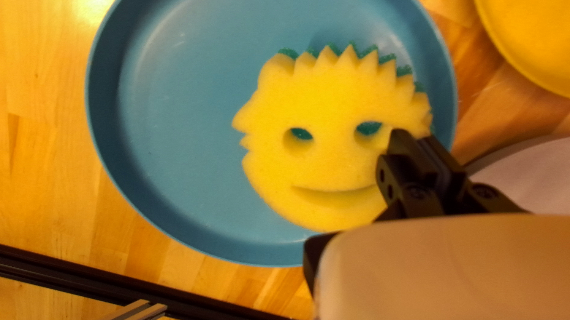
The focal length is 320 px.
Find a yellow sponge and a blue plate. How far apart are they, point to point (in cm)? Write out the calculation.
Yellow sponge: at (327, 106), depth ≈ 14.8 cm
Blue plate: at (181, 51), depth ≈ 21.2 cm
Offset in the image plane ≈ 10.1 cm
Depth offset = 21.2 − 14.8 = 6.4 cm
Distance = √(offset in the image plane² + depth offset²) = √(10.1² + 6.4²) = 12.0 cm
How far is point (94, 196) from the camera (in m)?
0.28
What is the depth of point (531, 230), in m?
0.07
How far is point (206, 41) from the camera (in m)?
0.21
